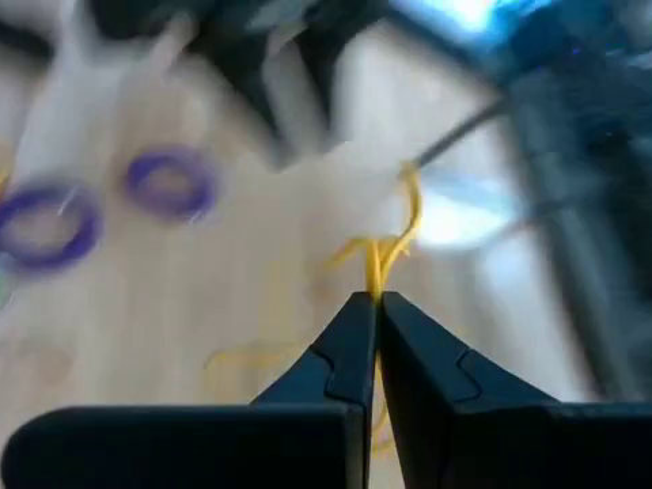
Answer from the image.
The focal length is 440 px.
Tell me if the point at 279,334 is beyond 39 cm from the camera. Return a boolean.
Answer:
False
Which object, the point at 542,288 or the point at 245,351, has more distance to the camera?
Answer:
The point at 542,288.
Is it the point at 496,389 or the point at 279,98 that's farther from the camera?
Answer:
The point at 279,98.
